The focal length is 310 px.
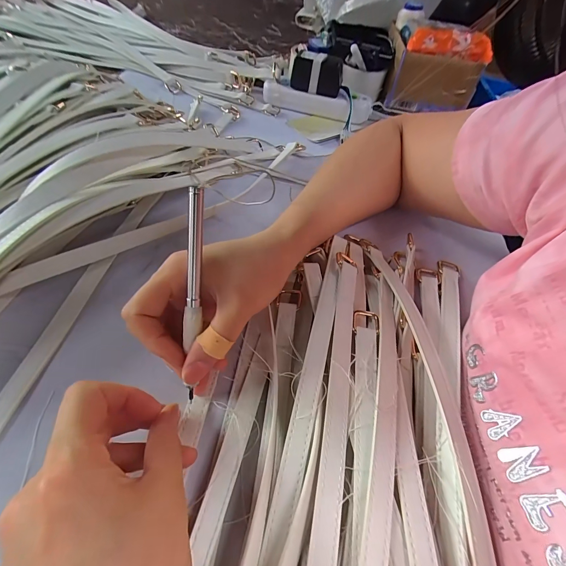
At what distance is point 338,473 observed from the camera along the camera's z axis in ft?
0.585

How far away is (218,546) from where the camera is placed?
172mm

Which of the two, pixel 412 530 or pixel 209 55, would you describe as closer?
pixel 412 530

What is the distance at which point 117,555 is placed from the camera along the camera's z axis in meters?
0.113

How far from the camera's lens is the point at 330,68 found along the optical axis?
44.2 cm

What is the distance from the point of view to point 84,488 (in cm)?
12.1

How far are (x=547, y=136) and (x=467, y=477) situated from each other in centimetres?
21.9

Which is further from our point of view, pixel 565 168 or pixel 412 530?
pixel 565 168

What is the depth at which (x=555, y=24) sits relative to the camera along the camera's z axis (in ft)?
2.143

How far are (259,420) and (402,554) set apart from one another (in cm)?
10.6

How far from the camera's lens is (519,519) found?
163mm

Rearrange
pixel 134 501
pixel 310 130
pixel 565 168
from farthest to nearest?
pixel 310 130
pixel 565 168
pixel 134 501

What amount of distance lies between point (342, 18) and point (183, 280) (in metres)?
0.636

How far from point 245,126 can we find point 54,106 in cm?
23.7

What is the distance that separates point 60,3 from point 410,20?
779 mm

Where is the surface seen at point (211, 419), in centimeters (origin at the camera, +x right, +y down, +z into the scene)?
(-4.9, 9.4, 21.2)

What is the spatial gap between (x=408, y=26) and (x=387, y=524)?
701 mm

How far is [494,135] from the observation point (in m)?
0.234

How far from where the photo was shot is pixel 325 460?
181mm

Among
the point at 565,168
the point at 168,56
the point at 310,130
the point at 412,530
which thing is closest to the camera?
the point at 412,530

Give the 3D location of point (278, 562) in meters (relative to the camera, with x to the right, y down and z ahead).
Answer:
(-0.002, 0.146, 0.160)

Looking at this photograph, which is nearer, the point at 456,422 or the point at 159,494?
the point at 159,494

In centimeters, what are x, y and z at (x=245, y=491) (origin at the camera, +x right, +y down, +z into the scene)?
(-2.3, 12.8, 18.9)
